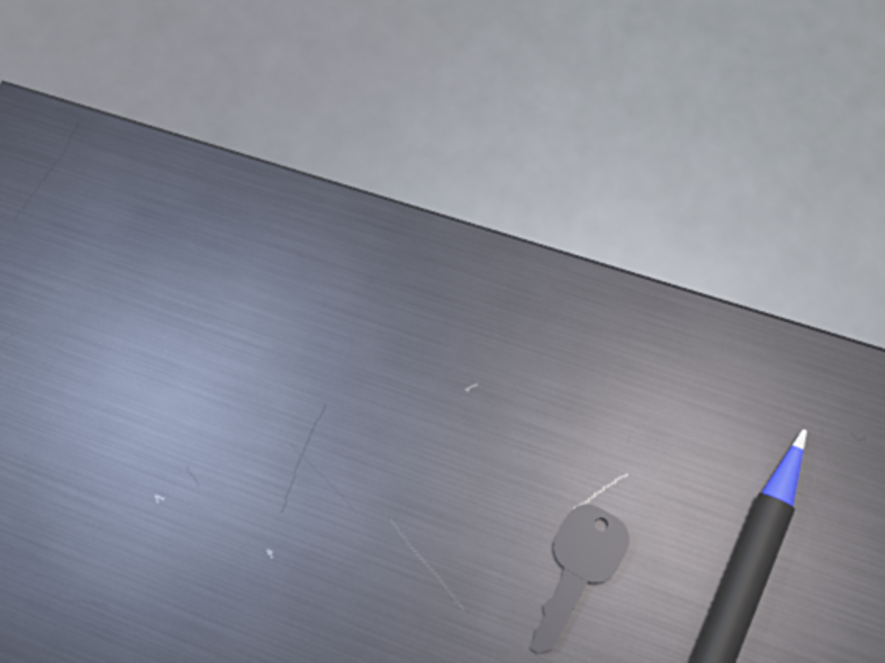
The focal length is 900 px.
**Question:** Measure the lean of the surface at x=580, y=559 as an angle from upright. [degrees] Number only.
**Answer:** 90

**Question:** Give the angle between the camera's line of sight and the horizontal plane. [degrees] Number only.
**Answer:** 71

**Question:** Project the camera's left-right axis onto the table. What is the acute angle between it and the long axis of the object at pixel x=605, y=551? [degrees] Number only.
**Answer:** 58

